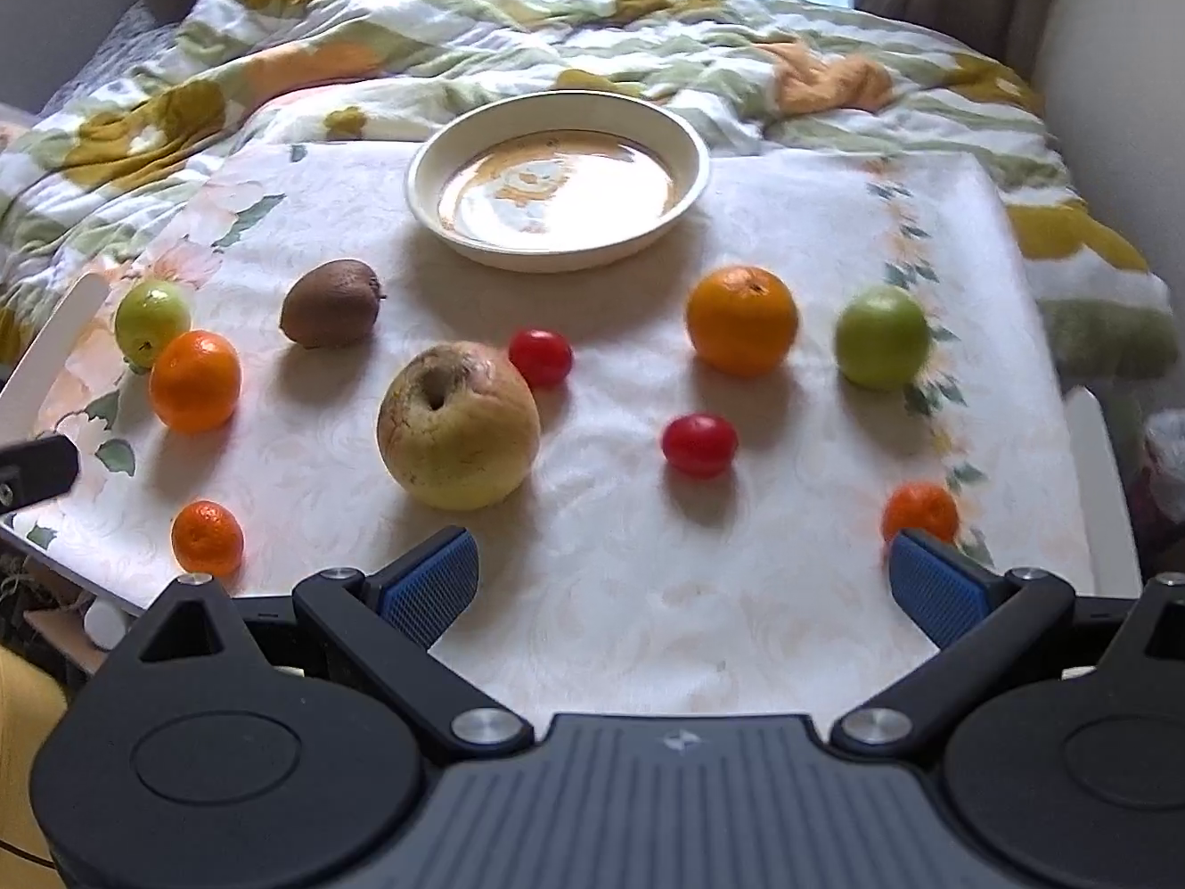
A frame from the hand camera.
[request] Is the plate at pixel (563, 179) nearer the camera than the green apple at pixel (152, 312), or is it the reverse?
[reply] the green apple
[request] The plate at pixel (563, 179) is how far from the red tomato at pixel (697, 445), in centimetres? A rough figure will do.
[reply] 24 cm
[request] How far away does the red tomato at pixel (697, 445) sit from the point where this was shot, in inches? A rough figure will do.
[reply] 11 in
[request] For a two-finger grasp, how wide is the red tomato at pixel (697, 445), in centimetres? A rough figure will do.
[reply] 3 cm
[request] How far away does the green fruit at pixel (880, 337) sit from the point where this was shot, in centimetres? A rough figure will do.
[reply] 32 cm
